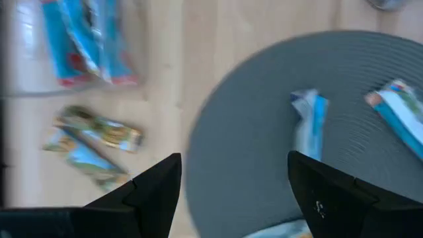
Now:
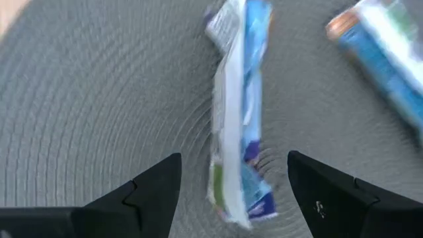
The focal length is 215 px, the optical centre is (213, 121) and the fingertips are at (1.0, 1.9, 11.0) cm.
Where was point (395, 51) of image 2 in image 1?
[405, 118]
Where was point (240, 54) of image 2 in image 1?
[310, 123]
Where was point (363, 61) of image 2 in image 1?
[387, 121]
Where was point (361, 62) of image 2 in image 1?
[386, 121]
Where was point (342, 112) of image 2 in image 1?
[374, 147]
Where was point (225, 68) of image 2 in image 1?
[301, 128]
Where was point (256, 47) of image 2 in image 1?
[319, 118]
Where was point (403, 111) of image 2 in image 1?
[414, 151]
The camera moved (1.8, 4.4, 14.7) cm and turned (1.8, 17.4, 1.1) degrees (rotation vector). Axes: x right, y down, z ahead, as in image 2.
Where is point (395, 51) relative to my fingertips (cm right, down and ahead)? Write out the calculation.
Match in image 1: (405, 118)
Lens distortion: small
With the camera's turn undone = (405, 118) rotated by (-1.8, -17.4, -1.1) degrees = (310, 122)
Disparity in x = 310 - 395 = -85 px
Pixels from centre = 310 - 213 = 97 px
Depth = (focal length * move right - pixels from centre * move ahead) / disparity = (215 * 1.8 - 97 * 14.7) / (-85) = (387 - 1425.9) / (-85) = -1038.9 / (-85) = 12.2 cm
Right of the camera: about 10.5 cm
Down from the camera: about -4.0 cm
From the fingertips = (right, down, depth) - fingertips = (10.5, -4.0, 12.2) - (1.0, 1.9, 11.0) = (9.5, -5.9, 1.2) cm
Between the fingers? no
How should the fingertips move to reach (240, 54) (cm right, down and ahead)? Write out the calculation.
Match in image 1: (310, 123)
Lens distortion: small
With the camera's turn undone = (310, 123) rotated by (-1.8, -17.4, -1.1) degrees = (239, 128)
Disparity in y = 128 - 54 = 74 px
Pixels from centre = 128 - 121 = 7 px
Depth = (focal length * move down - pixels from centre * move ahead) / disparity = (215 * 4.4 - 7 * 14.7) / 74 = (946 - 102.9) / 74 = 843.1 / 74 = 11.4 cm
Right of the camera = (x - centre x) * depth / focal length = (240 - 213) * 11.4 / 215 = 1.4 cm
Down from the camera = (y - centre y) * depth / focal length = (54 - 121) * 11.4 / 215 = -3.6 cm
From the fingertips = (right, down, depth) - fingertips = (1.4, -3.6, 11.4) - (1.0, 1.9, 11.0) = (0.4, -5.5, 0.4) cm
Between the fingers? no
